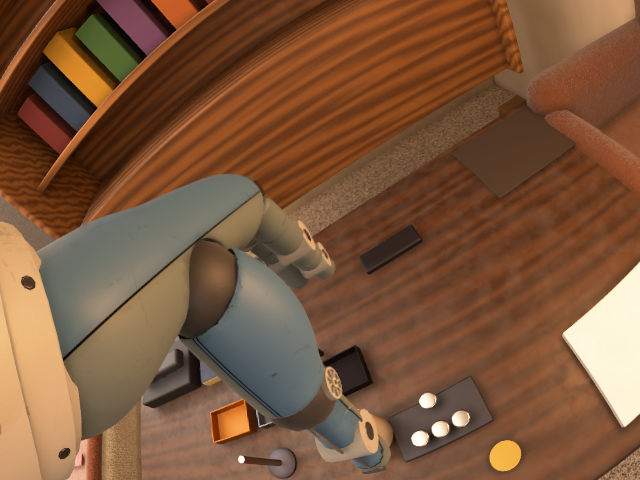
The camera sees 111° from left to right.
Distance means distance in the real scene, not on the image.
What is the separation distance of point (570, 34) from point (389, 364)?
169.7 centimetres

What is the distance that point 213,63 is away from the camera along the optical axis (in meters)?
1.11

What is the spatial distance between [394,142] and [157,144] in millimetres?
1695

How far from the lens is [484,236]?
69.3 cm

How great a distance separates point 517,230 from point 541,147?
0.897ft

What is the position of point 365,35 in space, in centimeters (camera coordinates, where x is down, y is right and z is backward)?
(-60.4, 13.4, -84.1)

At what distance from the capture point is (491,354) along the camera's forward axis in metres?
0.55

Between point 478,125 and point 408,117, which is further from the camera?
point 478,125

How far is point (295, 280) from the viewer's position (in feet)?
1.05

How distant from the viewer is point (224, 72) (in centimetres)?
107.1

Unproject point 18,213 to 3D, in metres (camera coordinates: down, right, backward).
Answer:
(-0.185, -2.102, -1.620)

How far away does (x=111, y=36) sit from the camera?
0.77m

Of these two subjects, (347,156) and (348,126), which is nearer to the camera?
(348,126)

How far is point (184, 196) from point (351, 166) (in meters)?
2.23

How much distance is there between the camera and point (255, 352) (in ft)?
0.38

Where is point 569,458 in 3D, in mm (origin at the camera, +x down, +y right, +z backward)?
(366, 418, -354)

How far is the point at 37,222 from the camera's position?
2.826 ft

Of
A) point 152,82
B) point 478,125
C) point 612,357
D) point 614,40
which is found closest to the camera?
point 612,357

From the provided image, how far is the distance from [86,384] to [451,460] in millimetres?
616

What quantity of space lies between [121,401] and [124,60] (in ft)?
3.79

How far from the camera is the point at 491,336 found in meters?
0.56

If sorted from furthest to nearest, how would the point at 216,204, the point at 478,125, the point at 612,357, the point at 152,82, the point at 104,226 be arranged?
the point at 478,125 > the point at 152,82 > the point at 612,357 > the point at 216,204 > the point at 104,226
